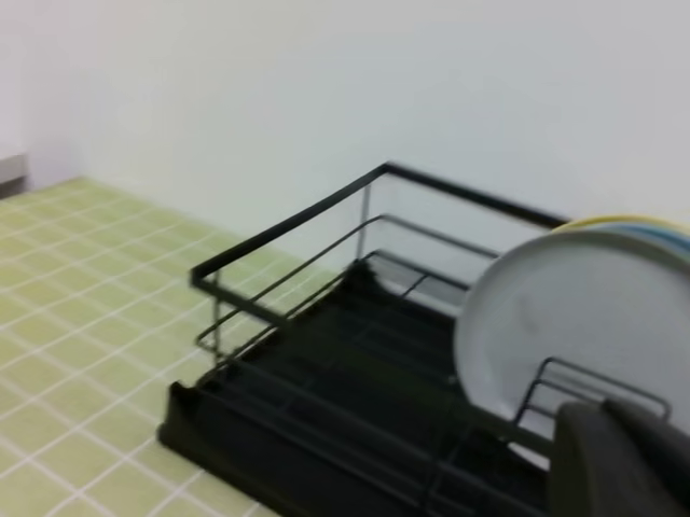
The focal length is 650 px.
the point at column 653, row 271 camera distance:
41.9 centimetres.
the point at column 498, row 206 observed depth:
62.0 centimetres.
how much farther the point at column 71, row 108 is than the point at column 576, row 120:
29.2 centimetres.
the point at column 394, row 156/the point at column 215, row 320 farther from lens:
The point at column 394, row 156.
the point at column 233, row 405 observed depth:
50.5 centimetres.
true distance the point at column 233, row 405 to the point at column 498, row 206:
30.8 centimetres.
